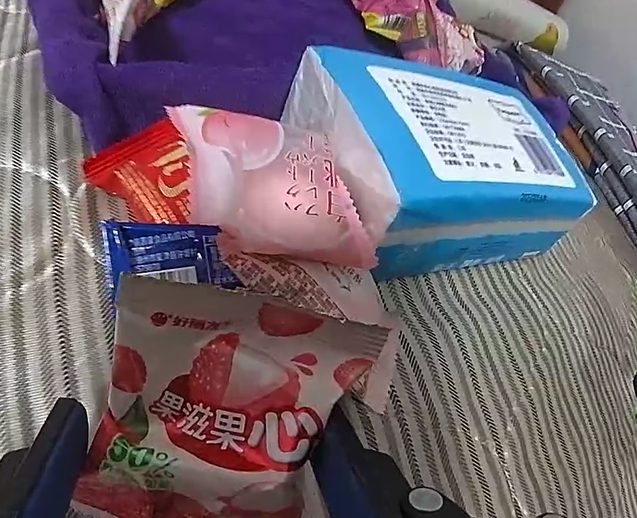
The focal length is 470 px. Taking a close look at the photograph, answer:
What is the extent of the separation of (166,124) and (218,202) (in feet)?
0.240

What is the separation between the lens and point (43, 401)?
0.392 feet

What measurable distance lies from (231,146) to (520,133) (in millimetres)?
158

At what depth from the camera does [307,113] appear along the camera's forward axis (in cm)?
19.6

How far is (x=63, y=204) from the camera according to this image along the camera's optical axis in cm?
16.3

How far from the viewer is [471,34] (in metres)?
0.304

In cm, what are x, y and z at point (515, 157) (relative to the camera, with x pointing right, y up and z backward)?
(9.3, 4.6, -20.0)

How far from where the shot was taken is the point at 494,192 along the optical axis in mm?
178

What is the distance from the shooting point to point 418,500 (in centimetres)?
7.7

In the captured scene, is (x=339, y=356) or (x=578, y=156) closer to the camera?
(x=339, y=356)

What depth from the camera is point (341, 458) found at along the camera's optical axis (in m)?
0.090

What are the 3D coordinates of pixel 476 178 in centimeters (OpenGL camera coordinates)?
(6.3, 3.1, -17.5)

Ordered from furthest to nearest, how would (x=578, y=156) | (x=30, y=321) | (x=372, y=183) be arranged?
(x=578, y=156)
(x=372, y=183)
(x=30, y=321)

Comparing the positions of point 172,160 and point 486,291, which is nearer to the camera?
point 172,160

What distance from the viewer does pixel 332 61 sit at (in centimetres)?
18.3

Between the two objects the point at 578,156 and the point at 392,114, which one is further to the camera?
the point at 578,156

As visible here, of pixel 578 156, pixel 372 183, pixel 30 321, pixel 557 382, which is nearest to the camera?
pixel 30 321

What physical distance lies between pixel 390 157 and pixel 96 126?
11.1cm

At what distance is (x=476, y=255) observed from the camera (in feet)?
0.728

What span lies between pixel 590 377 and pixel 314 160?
20.9cm

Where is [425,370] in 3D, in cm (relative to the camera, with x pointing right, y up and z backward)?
(4.5, -4.4, -18.5)

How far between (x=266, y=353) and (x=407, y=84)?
0.146m

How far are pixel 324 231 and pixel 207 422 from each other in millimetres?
73
